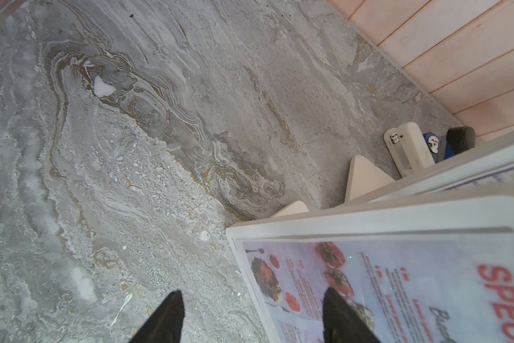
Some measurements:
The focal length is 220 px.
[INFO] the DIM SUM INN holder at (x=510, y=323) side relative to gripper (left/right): Right.
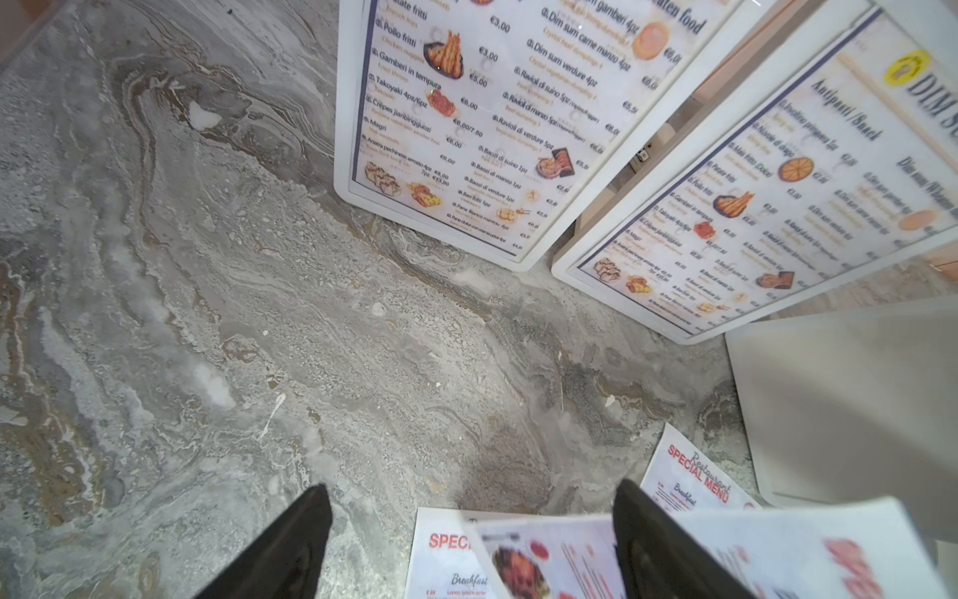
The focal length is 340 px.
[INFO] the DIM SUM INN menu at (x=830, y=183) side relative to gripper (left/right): Right.
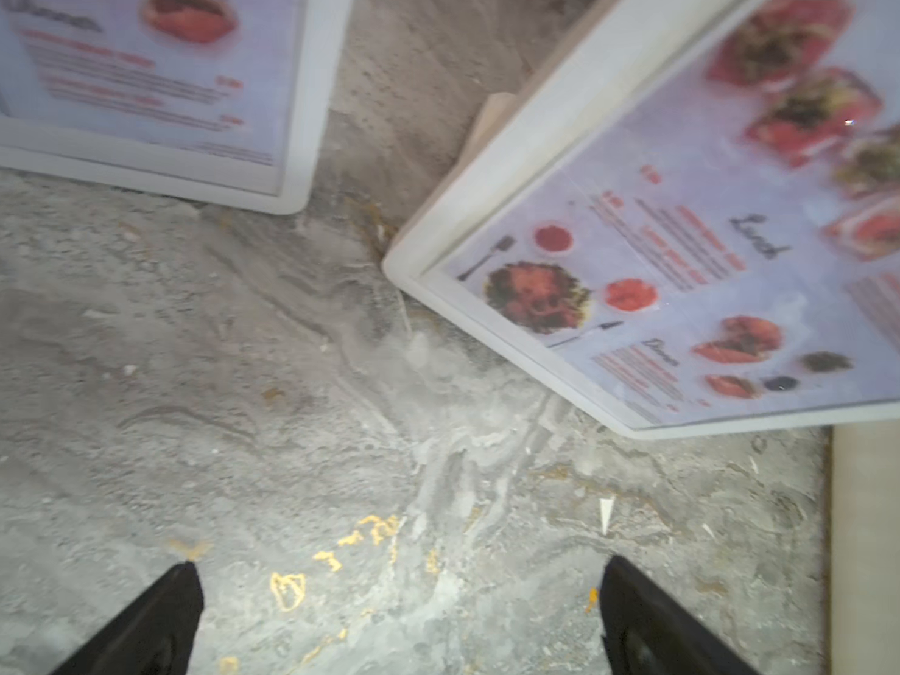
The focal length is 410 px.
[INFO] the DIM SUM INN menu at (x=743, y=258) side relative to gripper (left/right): Right.
